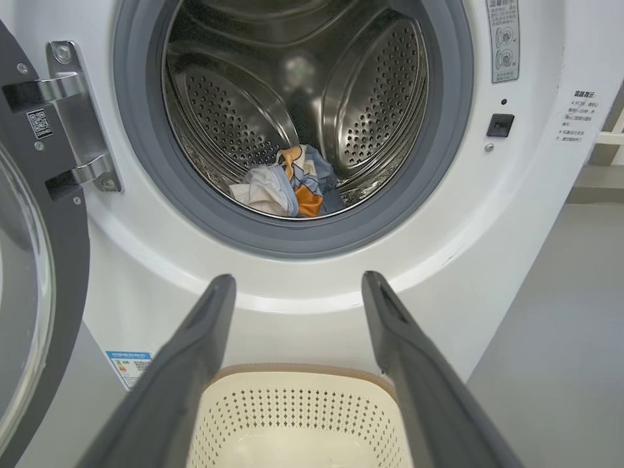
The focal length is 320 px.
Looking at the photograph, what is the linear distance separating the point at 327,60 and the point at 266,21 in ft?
0.381

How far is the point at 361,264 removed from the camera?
15.08 inches

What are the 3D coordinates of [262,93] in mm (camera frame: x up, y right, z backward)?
(257, -93, -571)

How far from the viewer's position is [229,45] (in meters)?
0.507

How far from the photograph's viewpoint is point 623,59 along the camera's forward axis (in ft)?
0.796

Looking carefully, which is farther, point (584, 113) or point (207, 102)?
point (207, 102)

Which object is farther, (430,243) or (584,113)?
(430,243)

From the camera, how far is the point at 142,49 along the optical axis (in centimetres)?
24.2

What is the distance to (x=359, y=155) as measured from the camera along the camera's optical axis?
0.622 metres

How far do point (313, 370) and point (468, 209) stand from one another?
0.931ft

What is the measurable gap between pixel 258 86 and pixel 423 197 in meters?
0.389

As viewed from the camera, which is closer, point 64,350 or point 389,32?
point 64,350

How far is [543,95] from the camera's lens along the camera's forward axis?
0.267 m

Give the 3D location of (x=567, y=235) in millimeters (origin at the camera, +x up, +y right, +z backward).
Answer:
(-6, 791, -972)

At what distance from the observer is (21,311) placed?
8.37 inches

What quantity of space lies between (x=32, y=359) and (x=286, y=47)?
541 mm

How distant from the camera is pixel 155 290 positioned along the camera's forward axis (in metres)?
0.374
